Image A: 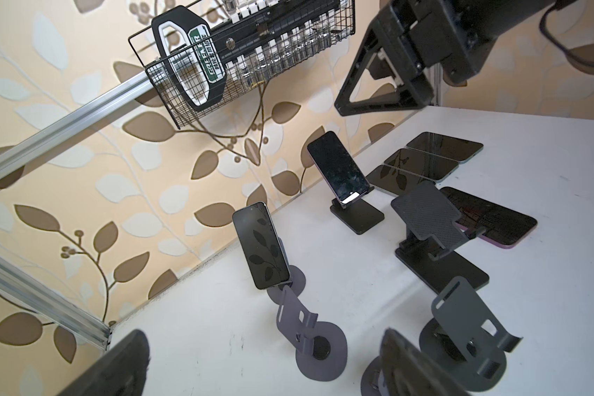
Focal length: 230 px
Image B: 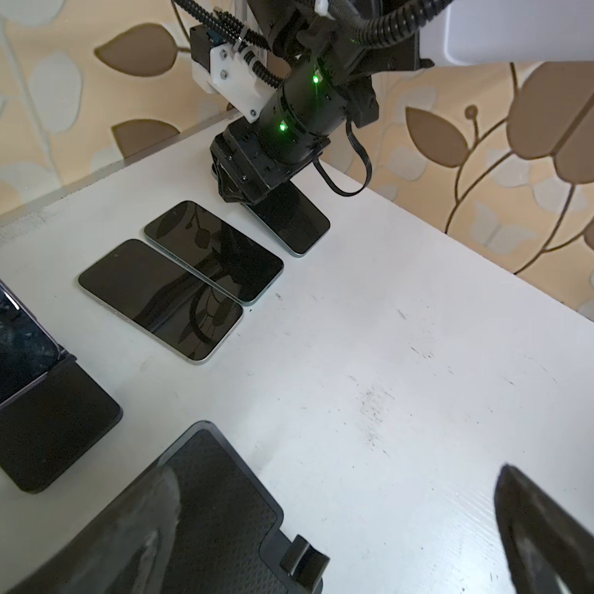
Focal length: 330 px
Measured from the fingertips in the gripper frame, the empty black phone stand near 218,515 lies 54 millimeters to the left, 64 millimeters down and 33 millimeters forward.
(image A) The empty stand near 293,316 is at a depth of 332 millimeters.
